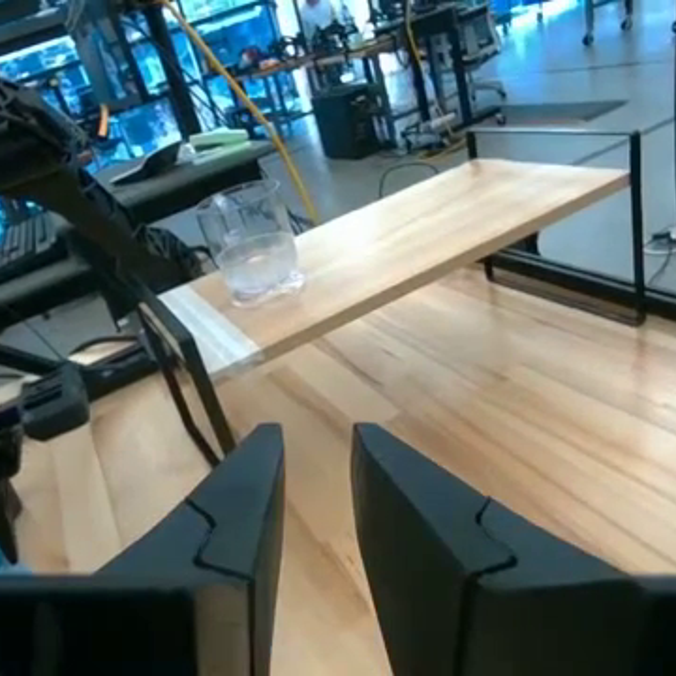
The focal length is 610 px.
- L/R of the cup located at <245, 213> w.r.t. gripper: Left.
